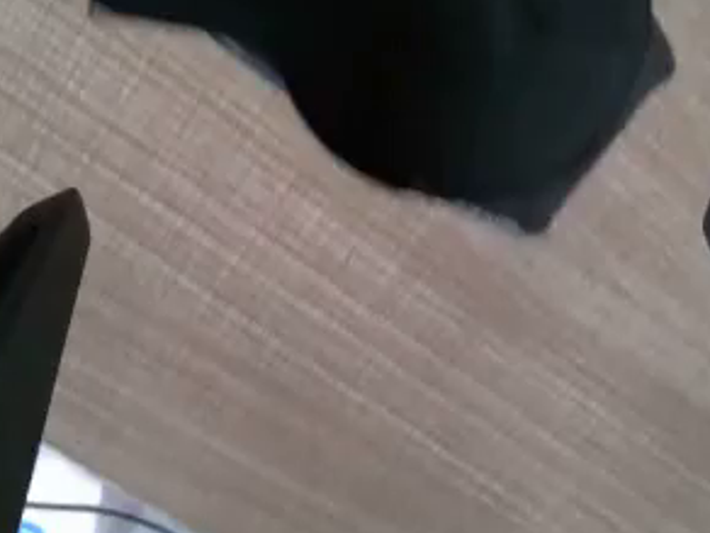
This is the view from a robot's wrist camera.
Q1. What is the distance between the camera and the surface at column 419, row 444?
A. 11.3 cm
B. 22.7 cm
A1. B

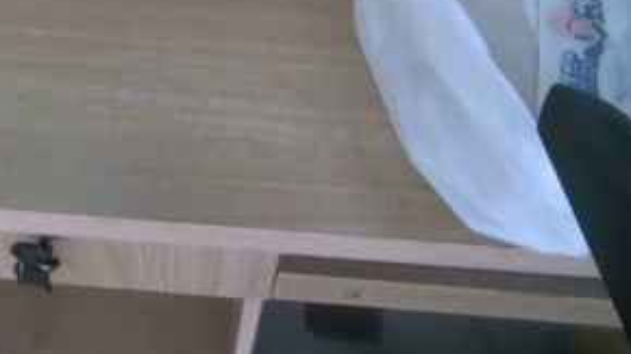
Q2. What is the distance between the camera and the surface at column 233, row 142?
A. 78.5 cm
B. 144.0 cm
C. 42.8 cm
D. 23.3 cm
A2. C

